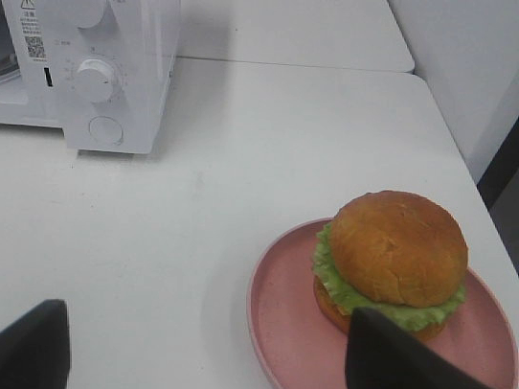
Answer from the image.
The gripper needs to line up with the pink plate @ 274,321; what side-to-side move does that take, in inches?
2.1 in to the right, approximately.
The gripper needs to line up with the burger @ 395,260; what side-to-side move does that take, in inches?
5.1 in to the right, approximately.
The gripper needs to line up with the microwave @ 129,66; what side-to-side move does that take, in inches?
2.7 in to the left, approximately.
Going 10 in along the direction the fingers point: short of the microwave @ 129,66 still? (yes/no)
Yes.
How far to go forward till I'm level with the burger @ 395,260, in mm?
194 mm from the fingertips.
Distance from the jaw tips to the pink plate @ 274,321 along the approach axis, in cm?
22.8 cm forward.
